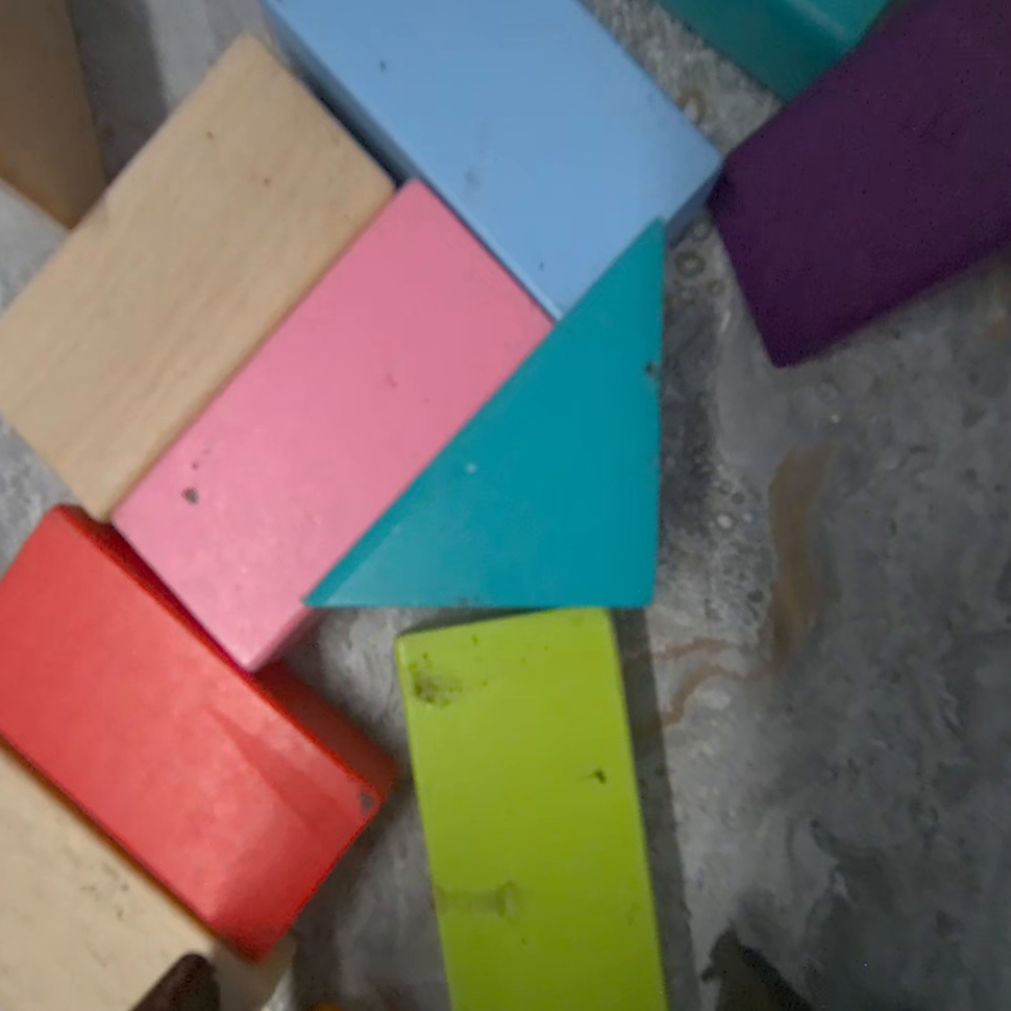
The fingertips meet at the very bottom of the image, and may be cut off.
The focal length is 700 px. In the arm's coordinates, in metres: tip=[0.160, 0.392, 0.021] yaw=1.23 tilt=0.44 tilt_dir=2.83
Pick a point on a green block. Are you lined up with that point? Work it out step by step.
Green block: pixel (532, 840)
Where the gripper would land: (476, 993)
Offset right in the image ≈ 0.008 m
Offset up in the image ≈ 0.020 m
Image right, in the arm's axes = (cos(yaw), sin(yaw)) = (cos(1.23), sin(1.23)) = (0.334, 0.942)
Image up, in the arm's axes = (-sin(yaw), cos(yaw)) = (-0.942, 0.334)
Move = offset right * image right + offset up * image up = 0.008 * (0.334, 0.942) + 0.020 * (-0.942, 0.334) = (-0.016, 0.014) m
New position = tip + move = (0.160, 0.392) + (-0.016, 0.014) = (0.144, 0.406) m
Distance to move = sqrt((-0.016)^2 + 0.014^2) = 0.021 m
Lined up (within 0.02 m)? 0.021 >= 0.02, so no
